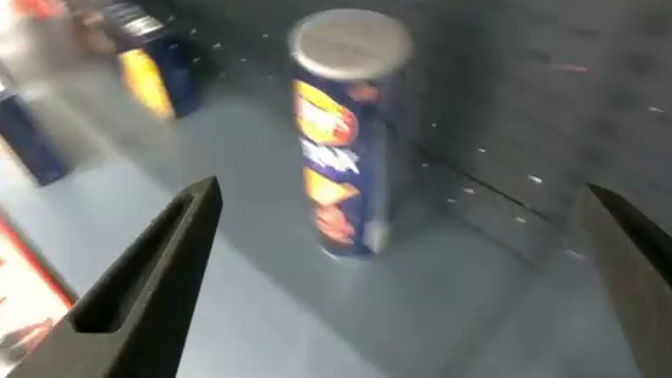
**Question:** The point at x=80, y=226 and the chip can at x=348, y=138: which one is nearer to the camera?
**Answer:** the chip can at x=348, y=138

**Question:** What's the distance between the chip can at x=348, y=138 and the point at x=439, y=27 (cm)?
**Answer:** 9.5 cm

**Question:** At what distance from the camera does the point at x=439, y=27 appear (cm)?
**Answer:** 30.2 cm

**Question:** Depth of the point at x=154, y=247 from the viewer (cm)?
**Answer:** 9.7 cm

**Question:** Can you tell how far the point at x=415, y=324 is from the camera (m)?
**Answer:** 0.372 m

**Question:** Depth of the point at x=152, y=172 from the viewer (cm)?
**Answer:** 49.9 cm

